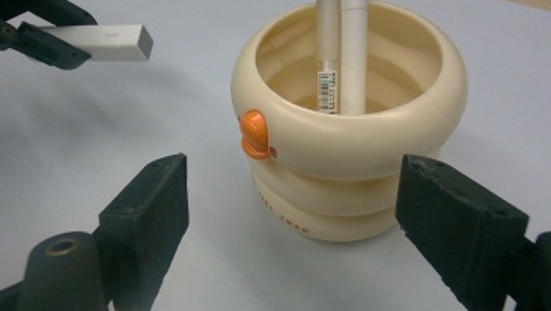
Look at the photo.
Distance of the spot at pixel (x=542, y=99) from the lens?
24.1 centimeters
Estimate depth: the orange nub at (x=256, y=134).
12.9 centimeters
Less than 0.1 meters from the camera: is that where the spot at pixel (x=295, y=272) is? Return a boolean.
False
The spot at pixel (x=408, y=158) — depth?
9.6 centimeters
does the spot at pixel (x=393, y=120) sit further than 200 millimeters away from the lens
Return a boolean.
False
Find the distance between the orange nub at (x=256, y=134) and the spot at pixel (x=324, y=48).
6.3 centimeters
